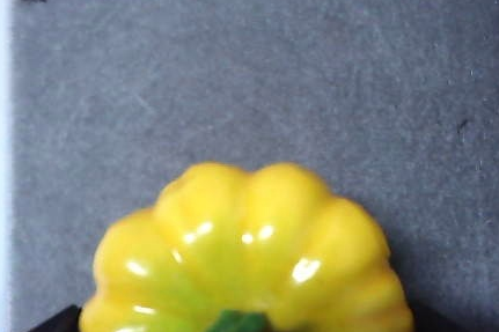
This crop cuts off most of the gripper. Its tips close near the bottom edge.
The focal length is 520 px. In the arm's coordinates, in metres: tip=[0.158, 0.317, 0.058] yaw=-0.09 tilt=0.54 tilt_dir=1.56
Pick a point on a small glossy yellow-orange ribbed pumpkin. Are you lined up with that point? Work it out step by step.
Small glossy yellow-orange ribbed pumpkin: at (246, 314)
Where the gripper would land: (247, 321)
Gap right in the image ~ 0.000 m
Gap up in the image ~ 0.003 m
Image right, in the arm's axes = (cos(yaw), sin(yaw)) = (cos(-0.09), sin(-0.09)) = (0.996, -0.090)
Image up, in the arm's axes = (-sin(yaw), cos(yaw)) = (0.090, 0.996)
Move = gap right * image right + gap up * image up = 0.000 * (0.996, -0.090) + 0.003 * (0.090, 0.996) = (0.000, 0.003) m
Goal = tip + move = (0.158, 0.317) + (0.000, 0.003) = (0.158, 0.320) m
Length of the move = sqrt(0.000**2 + 0.003**2) = 0.003 m
Lined up (within 0.02 m)? 0.003 < 0.02, so yes
